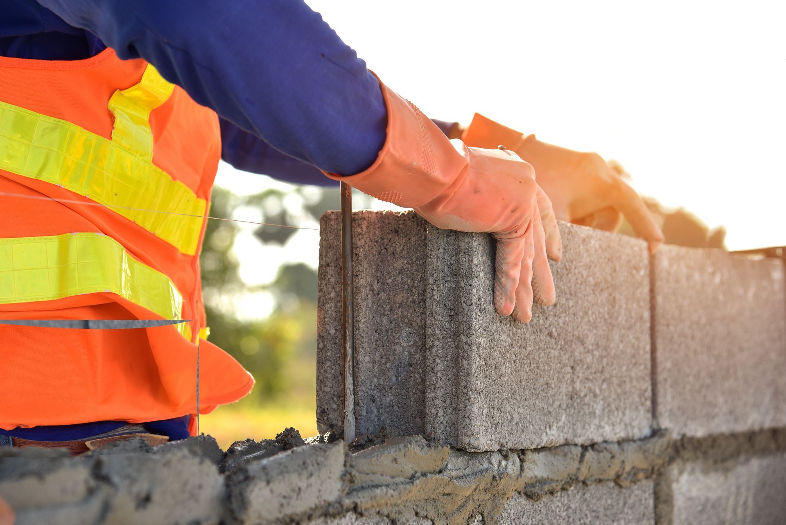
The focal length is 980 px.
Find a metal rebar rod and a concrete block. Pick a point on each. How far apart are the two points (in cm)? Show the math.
Metal rebar rod: at (347, 312), depth ~ 83.1 cm
Concrete block: at (479, 348), depth ~ 80.9 cm
Gap in the image plane ~ 11.4 cm
Depth gap = 83.1 - 80.9 = 2.2 cm
Straight-line distance = sqrt(gap in the image plane**2 + depth gap**2) = sqrt(11.4**2 + 2.2**2) = 11.6 cm
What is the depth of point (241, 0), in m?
0.640
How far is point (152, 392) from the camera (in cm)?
80.8
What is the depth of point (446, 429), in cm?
81.8
